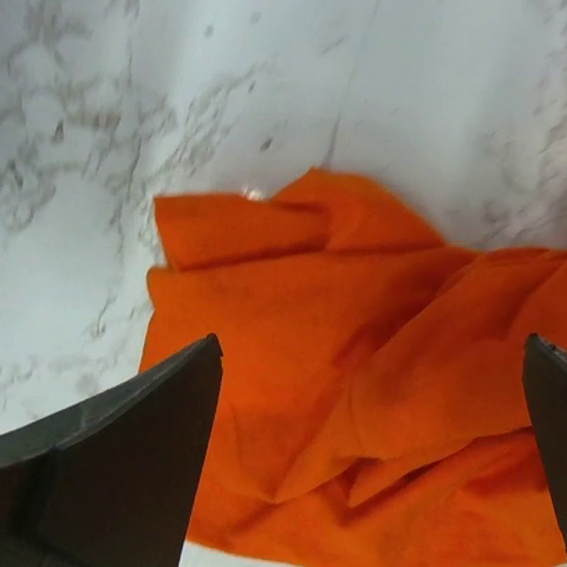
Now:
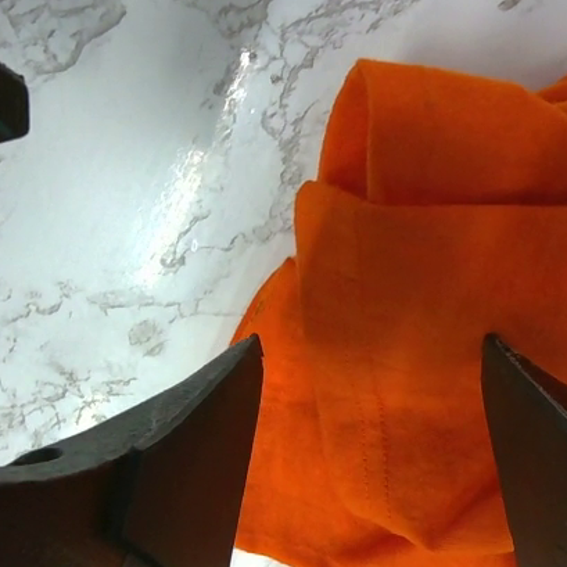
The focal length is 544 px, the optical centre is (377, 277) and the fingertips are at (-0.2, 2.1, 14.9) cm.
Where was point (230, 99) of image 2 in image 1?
[119, 227]
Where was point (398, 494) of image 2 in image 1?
[248, 464]
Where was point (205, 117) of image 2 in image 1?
[106, 240]
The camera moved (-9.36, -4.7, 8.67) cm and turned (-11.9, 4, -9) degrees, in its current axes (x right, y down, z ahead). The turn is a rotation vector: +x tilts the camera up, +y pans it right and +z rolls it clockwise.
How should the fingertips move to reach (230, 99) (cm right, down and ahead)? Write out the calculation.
Same point in image 1: (119, 227)
Lens distortion: small
Without the rotation = (119, 227) rotated by (11.9, -4, 9) degrees = (77, 58)
Shift in x = 77 - 230 = -153 px
Pixels from centre = 77 - 377 = -300 px
Depth = (focal length × move right - pixels from centre × move ahead) / shift = (544 × (-9.36) - (-300) × 8.67) / (-153) = (-5091.84 - (-2601)) / (-153) = -2490.84 / (-153) = 16.3 cm
Right of the camera = (x - centre x) × depth / focal length = (230 - 377) × 16.3 / 544 = -4.4 cm
Down from the camera = (y - centre y) × depth / focal length = (99 - 277) × 16.3 / 544 = -5.3 cm
From the fingertips = (right, down, depth) - fingertips = (-4.4, -5.3, 16.3) - (-0.2, 2.1, 14.9) = (-4.2, -7.4, 1.4) cm
Between the fingers? no
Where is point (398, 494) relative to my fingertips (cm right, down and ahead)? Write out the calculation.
Same point in image 1: (248, 464)
Lens distortion: small
Without the rotation = (248, 464) rotated by (11.9, -4, 9) degrees = (195, 323)
Shift in x = 195 - 398 = -203 px
Pixels from centre = 195 - 377 = -182 px
Depth = (focal length × move right - pixels from centre × move ahead) / shift = (544 × (-9.36) - (-182) × 8.67) / (-203) = (-5091.84 - (-1577.94)) / (-203) = -3513.9 / (-203) = 17.3 cm
Right of the camera = (x - centre x) × depth / focal length = (398 - 377) × 17.3 / 544 = 0.7 cm
Down from the camera = (y - centre y) × depth / focal length = (494 - 277) × 17.3 / 544 = 6.9 cm
From the fingertips = (right, down, depth) - fingertips = (0.7, 6.9, 17.3) - (-0.2, 2.1, 14.9) = (0.9, 4.8, 2.4) cm
Between the fingers? no
